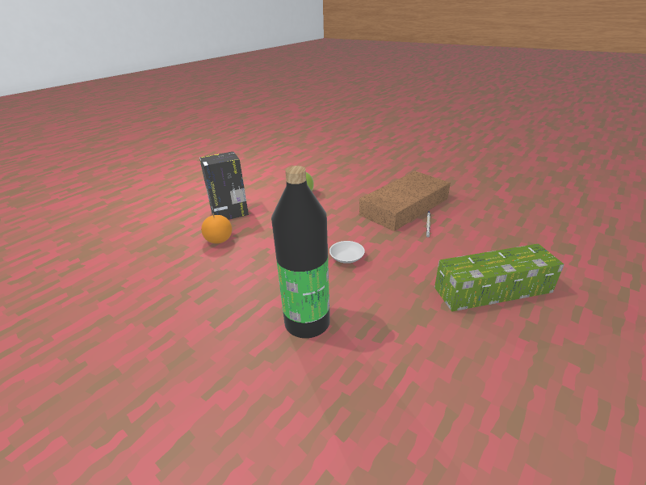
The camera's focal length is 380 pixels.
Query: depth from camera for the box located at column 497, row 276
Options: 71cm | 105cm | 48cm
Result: 71cm
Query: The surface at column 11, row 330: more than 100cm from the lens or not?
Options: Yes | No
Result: No
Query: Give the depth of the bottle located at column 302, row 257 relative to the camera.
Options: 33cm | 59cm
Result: 59cm
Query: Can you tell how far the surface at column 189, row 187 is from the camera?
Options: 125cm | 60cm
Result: 125cm
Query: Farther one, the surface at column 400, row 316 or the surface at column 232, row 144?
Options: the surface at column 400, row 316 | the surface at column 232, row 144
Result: the surface at column 232, row 144
